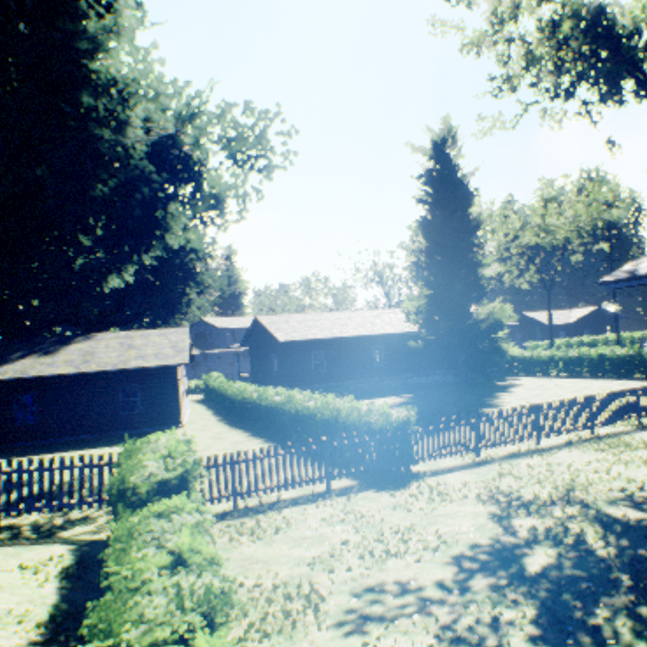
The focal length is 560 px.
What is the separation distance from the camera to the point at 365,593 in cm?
855

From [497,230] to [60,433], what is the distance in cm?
5267

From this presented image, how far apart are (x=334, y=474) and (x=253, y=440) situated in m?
10.2

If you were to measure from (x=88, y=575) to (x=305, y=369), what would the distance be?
31.8 m

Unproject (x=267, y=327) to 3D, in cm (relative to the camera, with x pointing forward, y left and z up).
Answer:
(4319, 403, -37)

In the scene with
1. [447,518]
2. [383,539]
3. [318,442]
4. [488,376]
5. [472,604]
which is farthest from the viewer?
[488,376]

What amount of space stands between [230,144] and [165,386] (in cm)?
1388

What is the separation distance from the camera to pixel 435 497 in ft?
43.7

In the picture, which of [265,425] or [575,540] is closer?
[575,540]

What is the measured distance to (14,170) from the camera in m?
24.0

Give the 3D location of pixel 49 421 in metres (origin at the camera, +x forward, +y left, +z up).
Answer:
(31.21, 14.18, -5.26)

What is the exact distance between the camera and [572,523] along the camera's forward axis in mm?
10403

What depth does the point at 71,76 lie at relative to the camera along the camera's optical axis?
2020cm

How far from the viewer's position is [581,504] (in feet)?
37.8

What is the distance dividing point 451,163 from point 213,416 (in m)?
25.5

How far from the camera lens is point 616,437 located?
17895 millimetres

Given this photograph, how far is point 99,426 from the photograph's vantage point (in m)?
31.6

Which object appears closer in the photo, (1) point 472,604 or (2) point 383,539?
(1) point 472,604

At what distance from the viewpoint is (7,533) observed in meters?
13.0

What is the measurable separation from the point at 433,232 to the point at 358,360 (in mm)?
11346

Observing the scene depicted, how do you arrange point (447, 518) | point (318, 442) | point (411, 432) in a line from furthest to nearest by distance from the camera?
1. point (411, 432)
2. point (318, 442)
3. point (447, 518)

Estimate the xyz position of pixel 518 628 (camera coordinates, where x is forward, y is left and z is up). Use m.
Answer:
(6.95, -2.55, -3.99)

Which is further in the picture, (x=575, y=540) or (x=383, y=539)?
(x=383, y=539)
